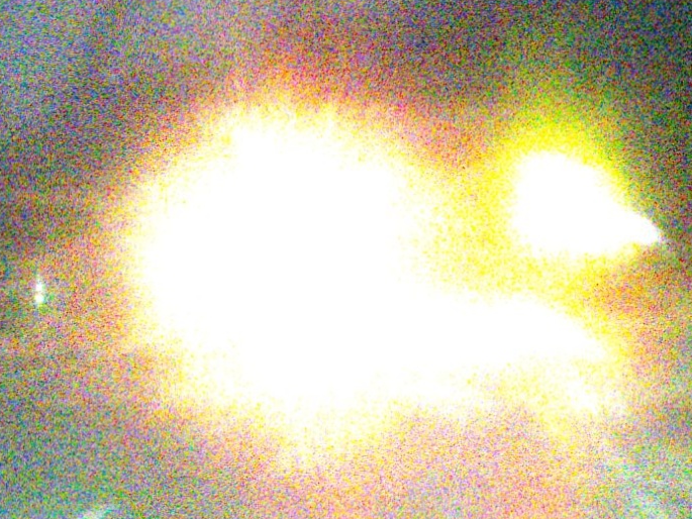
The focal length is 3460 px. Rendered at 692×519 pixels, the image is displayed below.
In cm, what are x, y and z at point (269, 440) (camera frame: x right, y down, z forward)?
(-58, 135, 2603)

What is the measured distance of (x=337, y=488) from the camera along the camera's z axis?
26.2 meters

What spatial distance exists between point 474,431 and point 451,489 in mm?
466

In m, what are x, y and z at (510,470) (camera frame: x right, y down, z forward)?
(1.24, 1.58, 25.99)

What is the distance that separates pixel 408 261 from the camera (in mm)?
26238

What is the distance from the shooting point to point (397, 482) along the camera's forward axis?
25912 millimetres

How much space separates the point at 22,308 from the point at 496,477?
2608cm

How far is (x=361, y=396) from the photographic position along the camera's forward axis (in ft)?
85.6

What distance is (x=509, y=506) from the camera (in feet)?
85.5

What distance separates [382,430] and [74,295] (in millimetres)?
26238

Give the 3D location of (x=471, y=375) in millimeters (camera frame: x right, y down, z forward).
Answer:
(943, 863, 26011)

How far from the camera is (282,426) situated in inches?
1028

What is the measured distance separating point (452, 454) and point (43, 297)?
26.4m

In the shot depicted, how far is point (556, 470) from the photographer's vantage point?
25.9m

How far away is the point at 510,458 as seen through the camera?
85.3ft

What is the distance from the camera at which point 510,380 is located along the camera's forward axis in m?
26.0
